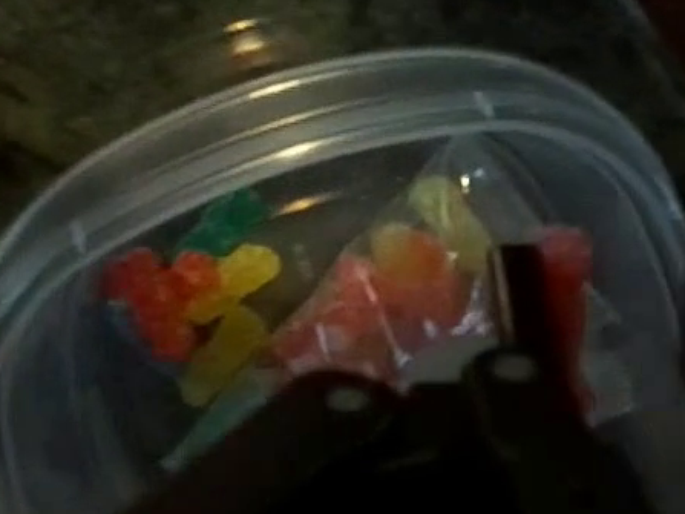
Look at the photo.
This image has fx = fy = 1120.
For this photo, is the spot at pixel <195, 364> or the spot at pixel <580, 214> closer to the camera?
spot at pixel <580, 214>
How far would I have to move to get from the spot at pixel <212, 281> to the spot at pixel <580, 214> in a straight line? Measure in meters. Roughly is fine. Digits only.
0.09
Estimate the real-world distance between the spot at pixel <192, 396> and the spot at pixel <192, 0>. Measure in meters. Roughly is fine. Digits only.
0.10
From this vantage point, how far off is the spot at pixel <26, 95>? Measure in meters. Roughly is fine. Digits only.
0.28
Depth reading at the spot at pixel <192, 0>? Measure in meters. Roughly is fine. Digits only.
0.28
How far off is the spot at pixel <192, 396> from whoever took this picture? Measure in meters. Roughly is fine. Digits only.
0.30
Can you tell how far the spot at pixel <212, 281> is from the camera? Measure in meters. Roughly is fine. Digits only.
0.28
